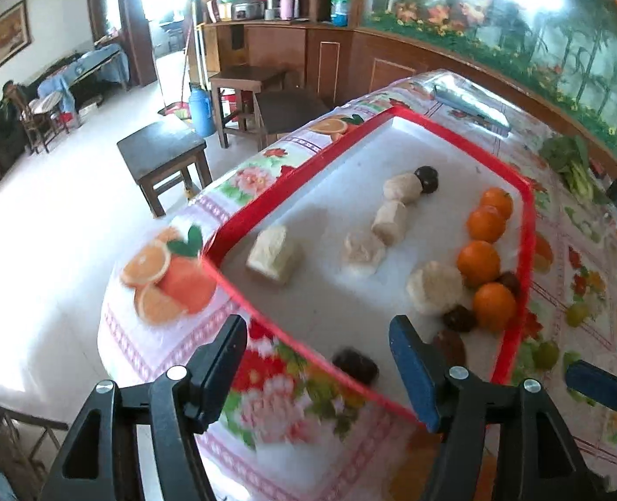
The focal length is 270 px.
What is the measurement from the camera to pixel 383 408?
133 millimetres

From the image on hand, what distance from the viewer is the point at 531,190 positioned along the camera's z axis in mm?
220

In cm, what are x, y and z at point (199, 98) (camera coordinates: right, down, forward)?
(-66.6, -91.5, 135.4)

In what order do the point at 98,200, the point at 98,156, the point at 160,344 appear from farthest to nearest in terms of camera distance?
the point at 98,156, the point at 98,200, the point at 160,344

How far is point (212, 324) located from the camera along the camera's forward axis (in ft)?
0.517

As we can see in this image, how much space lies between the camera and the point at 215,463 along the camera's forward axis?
10.9 cm

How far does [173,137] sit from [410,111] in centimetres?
78.6

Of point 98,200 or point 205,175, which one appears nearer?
point 205,175

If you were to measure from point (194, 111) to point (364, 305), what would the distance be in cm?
171.5

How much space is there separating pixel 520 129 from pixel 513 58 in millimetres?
876

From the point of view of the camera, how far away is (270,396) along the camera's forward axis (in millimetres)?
134

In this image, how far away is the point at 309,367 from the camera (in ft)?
0.483

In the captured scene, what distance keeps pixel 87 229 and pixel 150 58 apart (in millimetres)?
2540

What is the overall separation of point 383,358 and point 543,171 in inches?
16.51

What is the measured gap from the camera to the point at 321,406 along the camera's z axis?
0.132m

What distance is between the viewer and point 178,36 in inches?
116.90

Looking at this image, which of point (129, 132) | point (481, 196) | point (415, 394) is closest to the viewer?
point (415, 394)

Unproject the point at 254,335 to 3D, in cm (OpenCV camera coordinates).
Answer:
(-3.3, 5.2, 15.7)

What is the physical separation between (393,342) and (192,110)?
69.83 inches

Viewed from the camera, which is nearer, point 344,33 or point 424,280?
point 424,280

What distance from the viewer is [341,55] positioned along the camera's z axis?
3.724 ft

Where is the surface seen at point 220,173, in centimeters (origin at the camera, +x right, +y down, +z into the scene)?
(-47.5, -40.9, 135.7)
